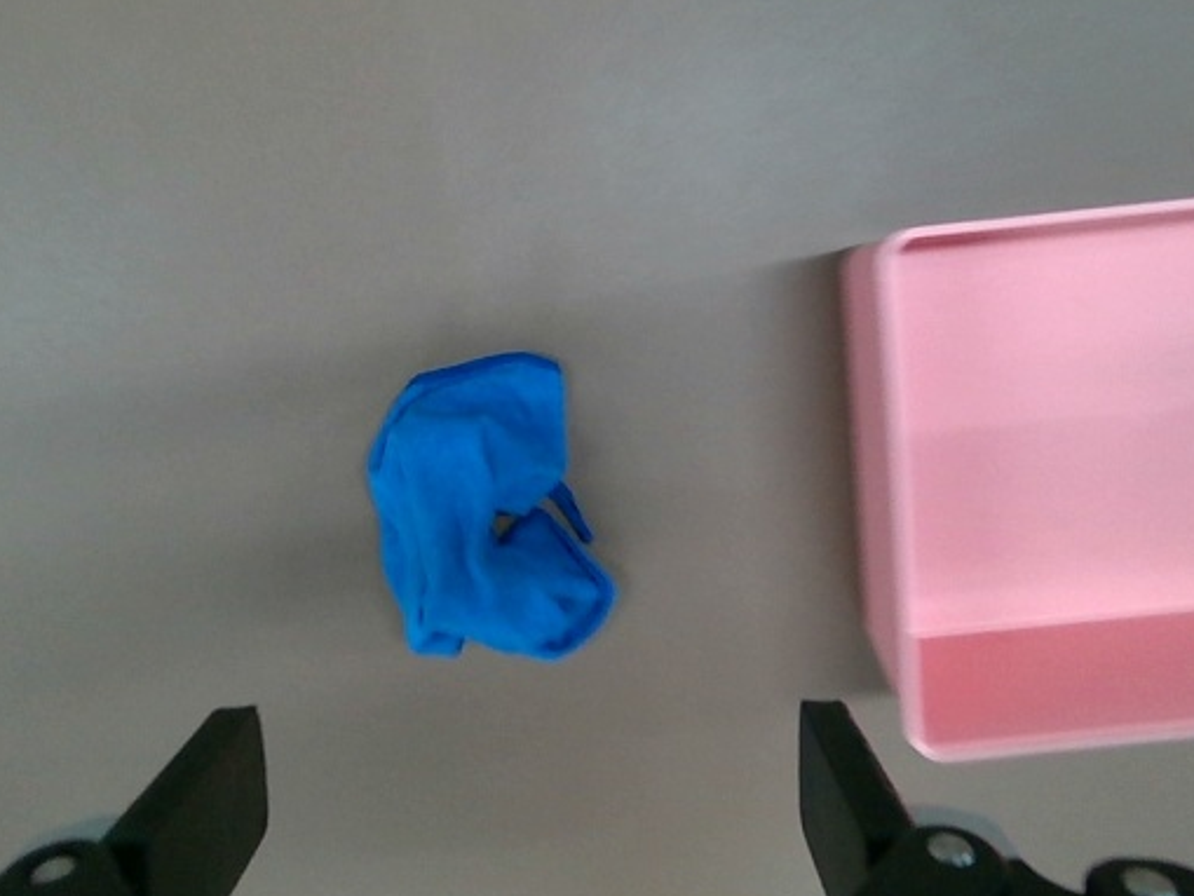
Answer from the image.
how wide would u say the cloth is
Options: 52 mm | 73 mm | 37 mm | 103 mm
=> 103 mm
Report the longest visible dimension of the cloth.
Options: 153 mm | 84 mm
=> 153 mm
